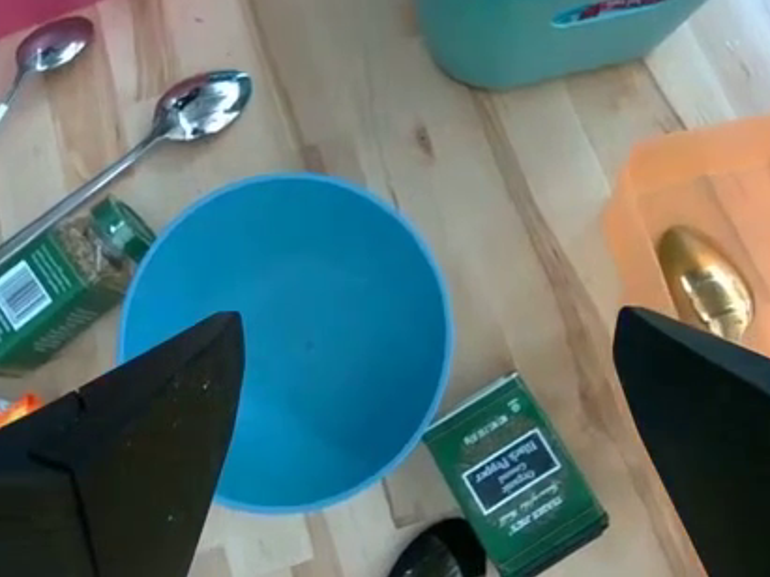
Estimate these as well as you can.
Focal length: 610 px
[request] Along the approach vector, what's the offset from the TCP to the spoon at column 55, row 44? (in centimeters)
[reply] 30.7 cm.
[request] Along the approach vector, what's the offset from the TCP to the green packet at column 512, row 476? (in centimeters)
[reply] 13.6 cm.
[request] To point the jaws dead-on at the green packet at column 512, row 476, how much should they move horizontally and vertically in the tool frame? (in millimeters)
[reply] Right: 49 mm / down: 151 mm.
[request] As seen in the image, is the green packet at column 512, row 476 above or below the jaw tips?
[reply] Below.
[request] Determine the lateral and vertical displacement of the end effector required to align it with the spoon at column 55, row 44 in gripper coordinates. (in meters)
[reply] Left: 0.221 m / up: 0.037 m.
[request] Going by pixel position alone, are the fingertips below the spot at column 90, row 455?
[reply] No.
